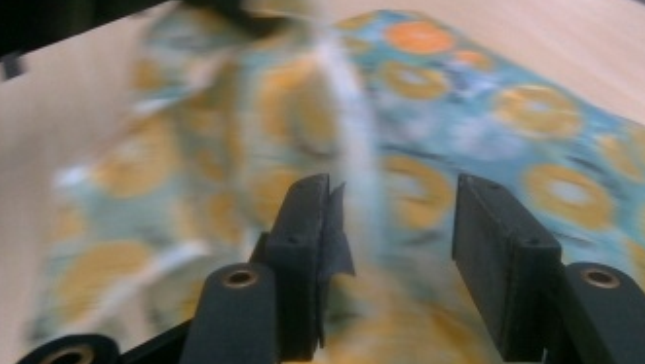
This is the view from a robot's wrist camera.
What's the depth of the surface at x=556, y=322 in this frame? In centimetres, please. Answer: ~6.7 centimetres
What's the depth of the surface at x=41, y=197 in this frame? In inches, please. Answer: ~13.1 inches
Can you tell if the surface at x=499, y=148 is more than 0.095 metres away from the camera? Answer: yes
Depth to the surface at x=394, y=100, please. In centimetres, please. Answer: ~26.3 centimetres
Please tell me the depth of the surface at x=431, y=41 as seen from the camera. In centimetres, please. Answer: ~30.0 centimetres
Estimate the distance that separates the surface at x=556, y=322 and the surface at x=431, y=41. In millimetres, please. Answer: ~267 millimetres
